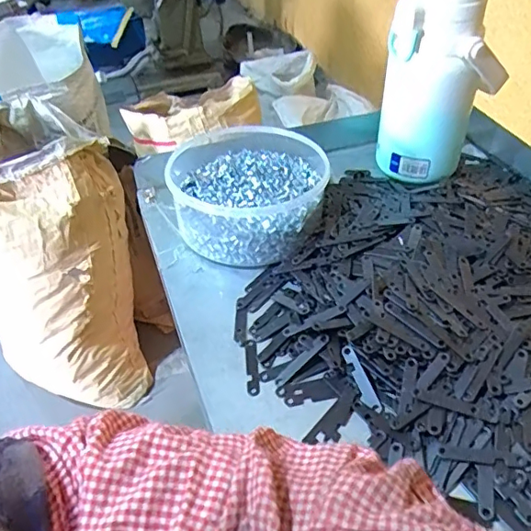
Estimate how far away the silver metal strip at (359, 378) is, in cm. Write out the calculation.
Endpoints: (345, 346), (378, 412)
Real size ≈ 5.2 cm
Size in pixels = √((378 − 345)² + (412 − 346)²) = 74 px
Focal length ≈ 540 px
Depth = focal length × real size ÷ size in pixels = 540 × 5.2 ÷ 74 = 37.9 cm
